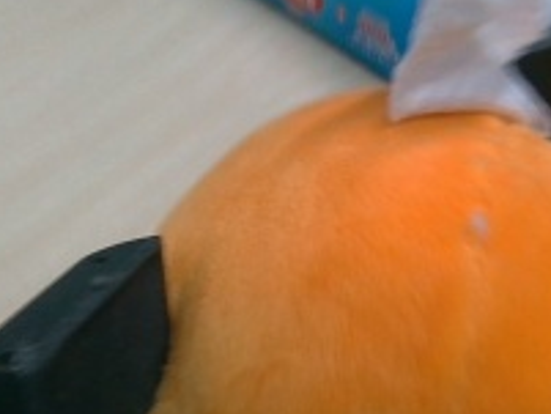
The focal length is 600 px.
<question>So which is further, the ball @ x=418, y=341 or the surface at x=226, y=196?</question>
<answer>the surface at x=226, y=196</answer>
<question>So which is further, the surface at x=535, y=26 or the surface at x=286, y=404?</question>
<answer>the surface at x=535, y=26</answer>
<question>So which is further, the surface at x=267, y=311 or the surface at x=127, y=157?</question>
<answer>the surface at x=127, y=157</answer>
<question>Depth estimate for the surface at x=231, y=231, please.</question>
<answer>97 mm</answer>
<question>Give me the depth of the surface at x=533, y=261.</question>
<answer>80 mm</answer>
